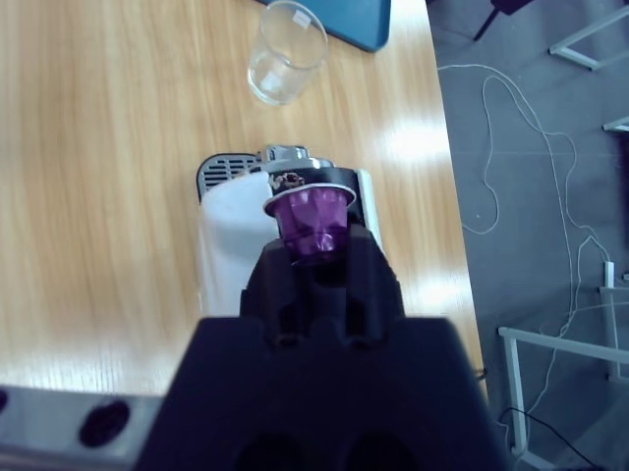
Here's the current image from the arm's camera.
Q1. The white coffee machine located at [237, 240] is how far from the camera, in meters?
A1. 0.141

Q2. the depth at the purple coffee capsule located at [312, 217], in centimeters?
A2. 10.4

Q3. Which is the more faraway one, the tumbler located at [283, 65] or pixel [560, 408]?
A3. pixel [560, 408]

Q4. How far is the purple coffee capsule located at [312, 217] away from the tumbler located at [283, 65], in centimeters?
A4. 25.5

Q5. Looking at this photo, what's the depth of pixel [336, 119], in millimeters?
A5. 404

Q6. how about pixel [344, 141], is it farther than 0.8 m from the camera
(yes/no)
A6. No.

